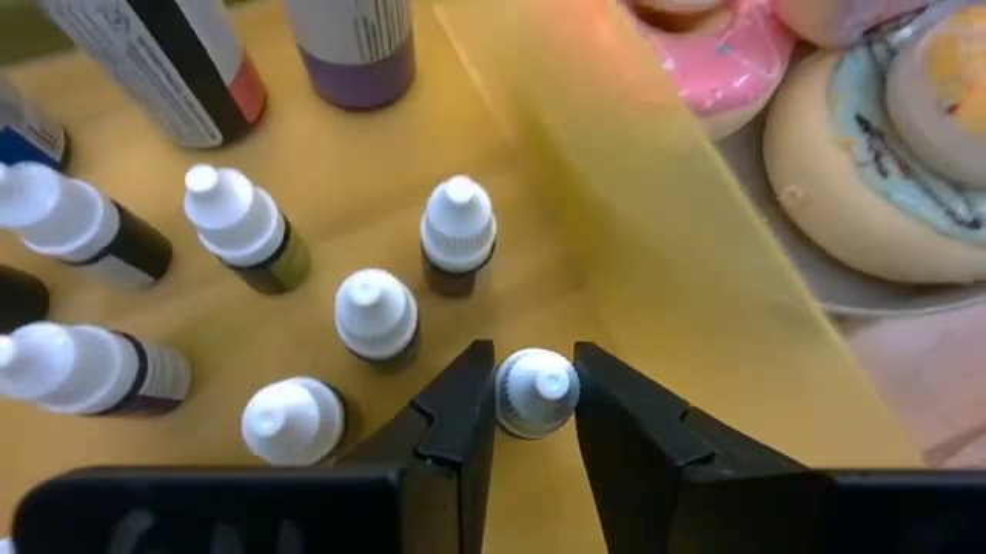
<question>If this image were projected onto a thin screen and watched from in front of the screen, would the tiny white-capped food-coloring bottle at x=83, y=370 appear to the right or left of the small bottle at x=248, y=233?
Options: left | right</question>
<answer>left</answer>
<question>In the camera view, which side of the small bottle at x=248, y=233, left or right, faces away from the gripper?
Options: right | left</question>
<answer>left</answer>
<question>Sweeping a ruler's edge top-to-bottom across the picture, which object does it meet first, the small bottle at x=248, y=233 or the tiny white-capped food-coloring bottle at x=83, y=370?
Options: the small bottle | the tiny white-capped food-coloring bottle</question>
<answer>the small bottle</answer>
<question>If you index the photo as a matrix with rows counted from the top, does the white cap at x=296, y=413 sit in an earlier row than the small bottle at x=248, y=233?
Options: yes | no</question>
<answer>no</answer>
